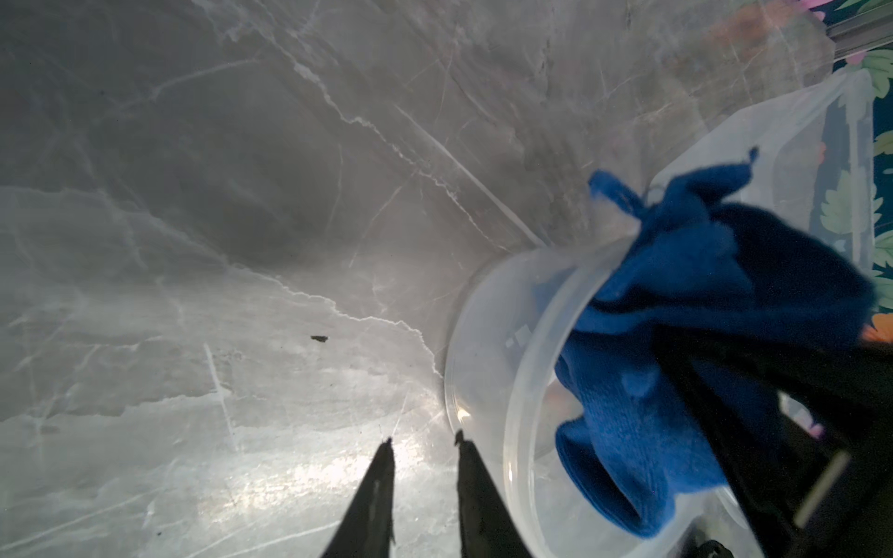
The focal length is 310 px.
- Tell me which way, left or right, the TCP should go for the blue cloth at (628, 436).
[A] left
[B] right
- B
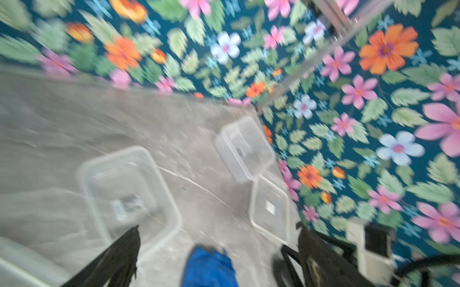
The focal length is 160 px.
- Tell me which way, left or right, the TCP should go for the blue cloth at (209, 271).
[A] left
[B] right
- A
